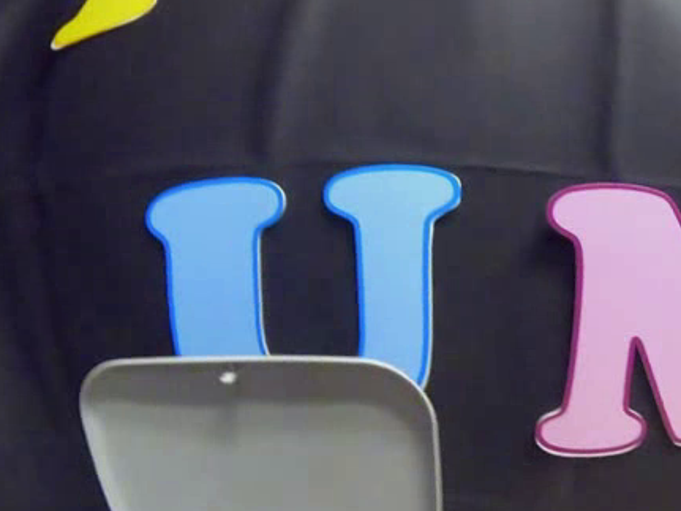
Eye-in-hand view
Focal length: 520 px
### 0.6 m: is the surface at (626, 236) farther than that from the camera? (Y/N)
N

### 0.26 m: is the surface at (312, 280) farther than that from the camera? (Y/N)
Y

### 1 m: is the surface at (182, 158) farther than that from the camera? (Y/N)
N

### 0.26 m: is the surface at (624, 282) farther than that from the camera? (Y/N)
Y

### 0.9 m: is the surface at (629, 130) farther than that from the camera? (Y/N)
N

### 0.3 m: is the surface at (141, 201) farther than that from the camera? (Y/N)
Y

